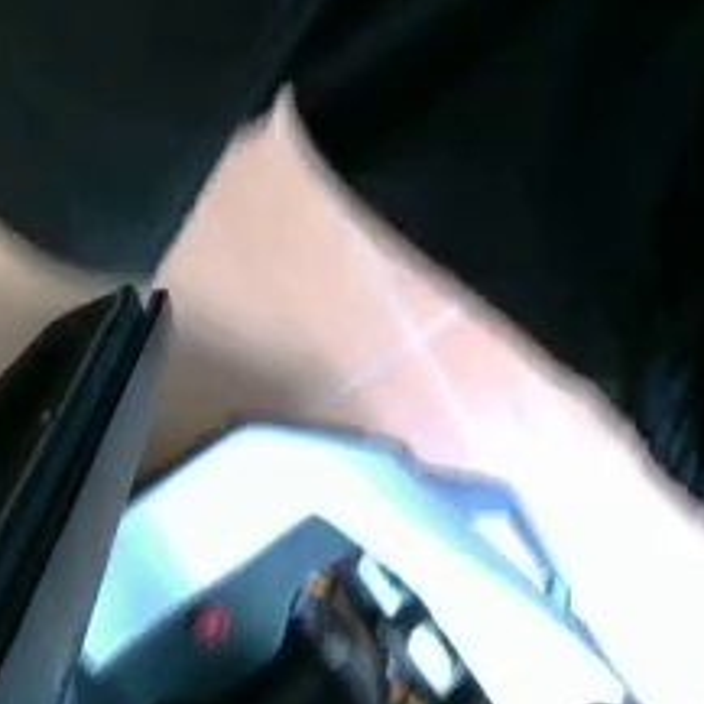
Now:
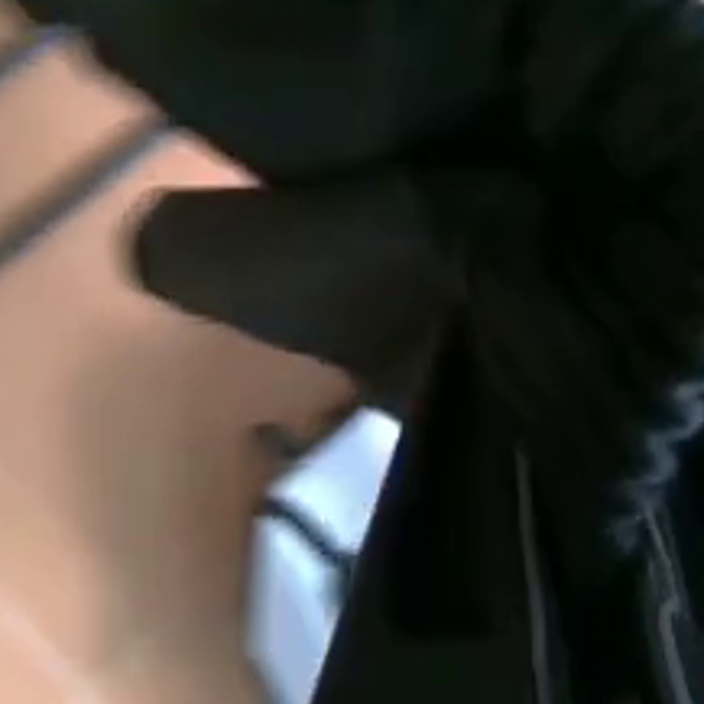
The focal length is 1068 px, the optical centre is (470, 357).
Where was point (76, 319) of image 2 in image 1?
out of view
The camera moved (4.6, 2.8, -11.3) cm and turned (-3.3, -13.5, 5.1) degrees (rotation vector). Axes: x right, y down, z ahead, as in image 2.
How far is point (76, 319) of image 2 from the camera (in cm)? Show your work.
Match in image 1: out of view, so can't triangulate
Estimated depth ≈ 122.6 cm
